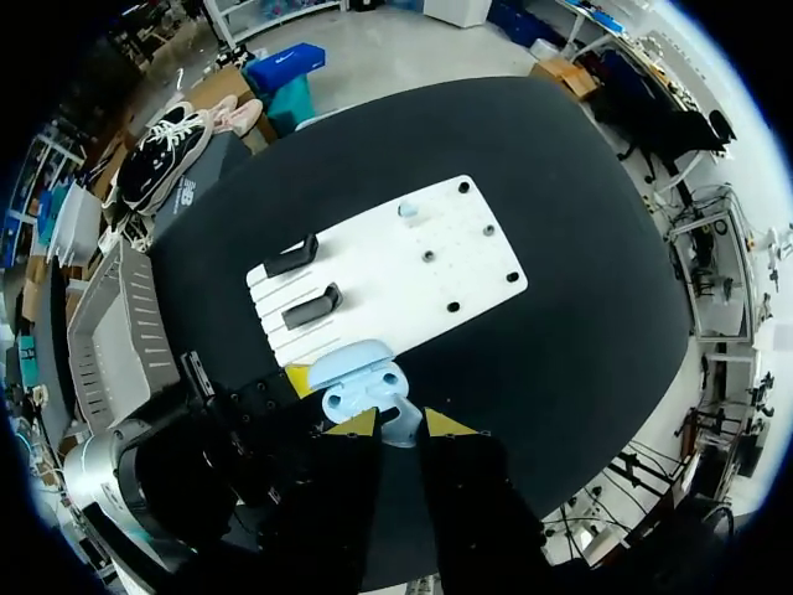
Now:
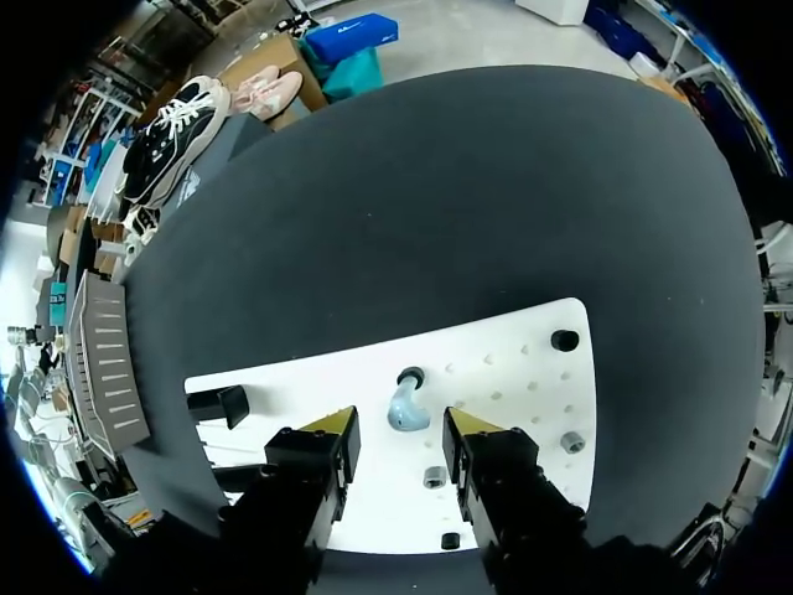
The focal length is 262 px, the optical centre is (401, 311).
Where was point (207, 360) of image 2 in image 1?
[269, 253]
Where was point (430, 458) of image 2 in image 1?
[422, 249]
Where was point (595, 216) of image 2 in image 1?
[469, 147]
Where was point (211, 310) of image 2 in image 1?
[272, 222]
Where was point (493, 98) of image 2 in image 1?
[414, 106]
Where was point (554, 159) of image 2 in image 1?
[446, 128]
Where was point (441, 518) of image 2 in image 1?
[441, 292]
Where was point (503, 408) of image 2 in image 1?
[447, 219]
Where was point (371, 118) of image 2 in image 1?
[357, 121]
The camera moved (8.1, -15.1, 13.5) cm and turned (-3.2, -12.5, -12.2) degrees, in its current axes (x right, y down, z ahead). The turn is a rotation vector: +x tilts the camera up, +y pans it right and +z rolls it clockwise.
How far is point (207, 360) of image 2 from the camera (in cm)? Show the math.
Match in image 1: (269, 253)
Lens distortion: too large to triangulate
Depth by eye ≈ 16.7 cm
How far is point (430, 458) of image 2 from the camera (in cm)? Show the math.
Match in image 1: (422, 249)
Lens distortion: too large to triangulate
Depth by eye ≈ 12.8 cm
